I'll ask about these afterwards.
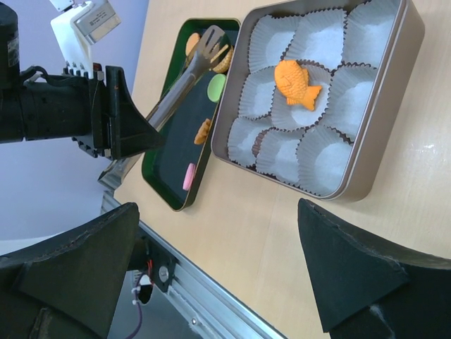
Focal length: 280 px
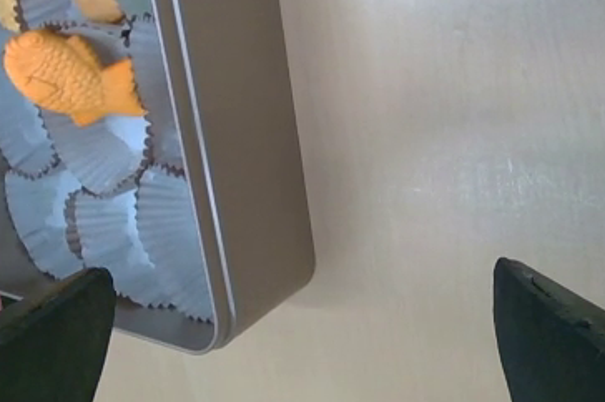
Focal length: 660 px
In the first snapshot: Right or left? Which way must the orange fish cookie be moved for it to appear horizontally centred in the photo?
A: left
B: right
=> A
